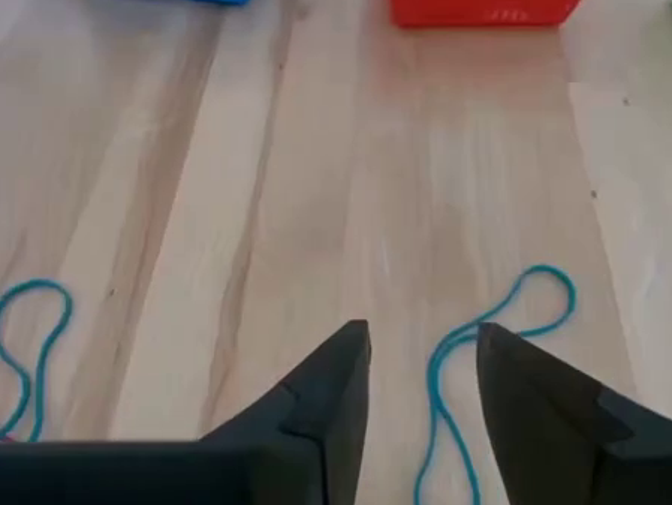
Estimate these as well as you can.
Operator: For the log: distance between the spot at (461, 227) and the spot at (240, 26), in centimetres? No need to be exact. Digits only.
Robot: 21
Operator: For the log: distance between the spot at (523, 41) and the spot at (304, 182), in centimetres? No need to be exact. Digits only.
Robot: 19
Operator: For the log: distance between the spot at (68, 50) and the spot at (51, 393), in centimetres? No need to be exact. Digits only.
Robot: 23
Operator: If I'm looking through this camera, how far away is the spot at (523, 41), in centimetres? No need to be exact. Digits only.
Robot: 33
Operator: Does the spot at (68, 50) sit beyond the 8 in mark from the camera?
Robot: yes
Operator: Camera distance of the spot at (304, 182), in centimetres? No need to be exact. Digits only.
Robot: 28
